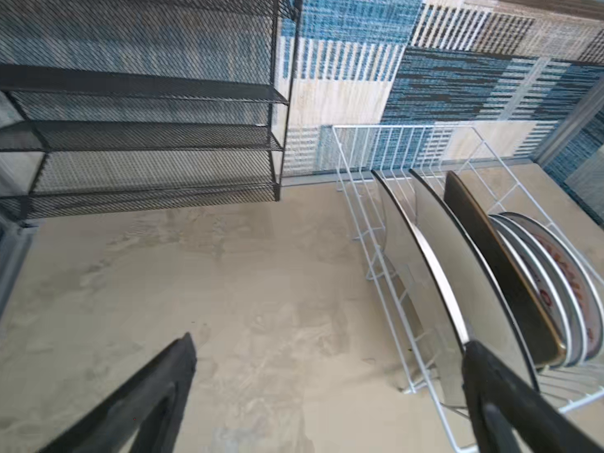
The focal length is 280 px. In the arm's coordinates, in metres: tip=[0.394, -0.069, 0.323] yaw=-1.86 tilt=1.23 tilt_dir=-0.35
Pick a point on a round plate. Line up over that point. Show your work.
Round plate: pixel (563, 285)
Where the gripper would land: (277, 440)
Error right in the image ≈ 0.289 m
Error up in the image ≈ 0.113 m
Image right, in the arm's axes = (cos(yaw), sin(yaw)) = (cos(-1.86), sin(-1.86)) = (-0.285, -0.958)
Image up, in the arm's axes = (-sin(yaw), cos(yaw)) = (0.958, -0.285)
Move = error right × image right + error up × image up = 0.289 × (-0.285, -0.958) + 0.113 × (0.958, -0.285) = (0.026, -0.309) m
New position = tip + move = (0.394, -0.069) + (0.026, -0.309) = (0.420, -0.378) m
Distance to move = √(0.026² + (-0.309)²) = 0.310 m
Lined up to begin with (within 0.02 m)? 0.310 ≥ 0.02, so no
